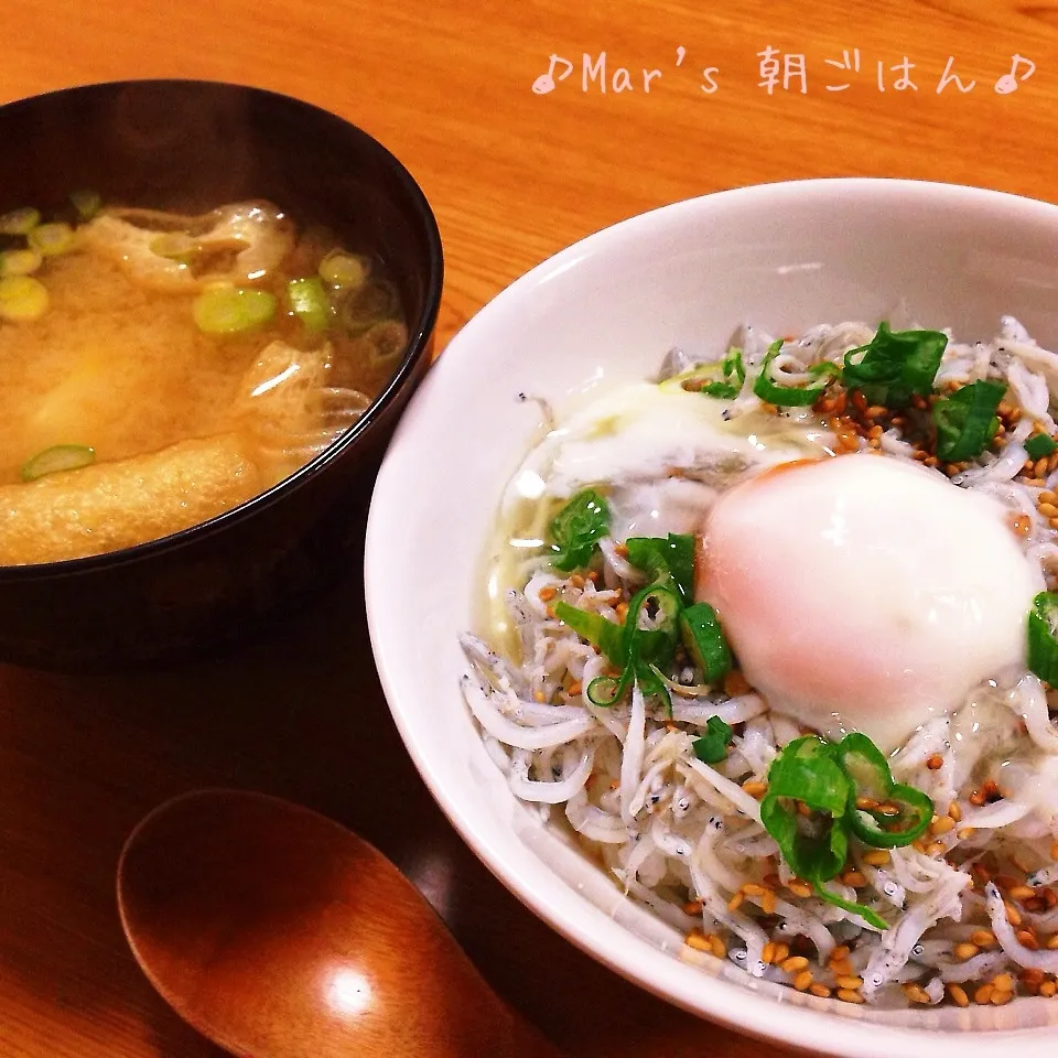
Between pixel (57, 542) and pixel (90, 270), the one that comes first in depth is pixel (57, 542).
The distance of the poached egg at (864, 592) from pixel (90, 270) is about 16.2 cm.
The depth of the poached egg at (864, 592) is 22.3 cm.
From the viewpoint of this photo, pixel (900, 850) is 21.4 cm away.
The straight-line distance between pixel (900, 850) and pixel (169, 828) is 11.2 cm.
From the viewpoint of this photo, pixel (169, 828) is 23.6 cm away.
